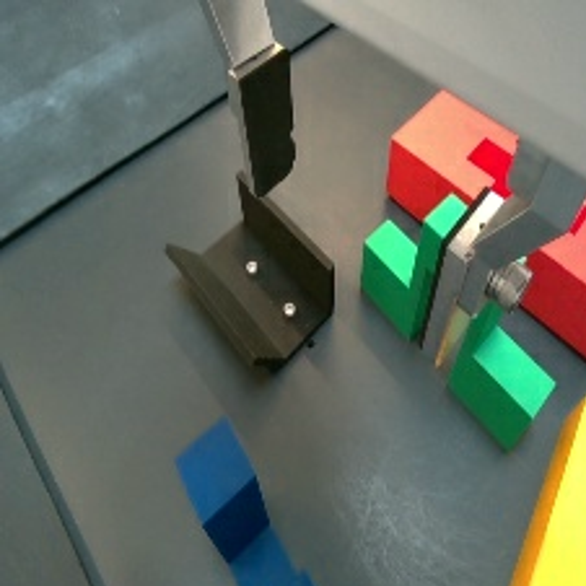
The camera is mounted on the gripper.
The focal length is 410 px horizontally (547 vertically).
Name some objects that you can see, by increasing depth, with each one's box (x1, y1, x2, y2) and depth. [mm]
- blue block: [176, 417, 270, 563]; 192 mm
- green block: [449, 303, 555, 451]; 282 mm
- green block: [360, 194, 467, 340]; 318 mm
- black metal bracket: [166, 174, 334, 368]; 362 mm
- red block: [386, 91, 516, 220]; 370 mm

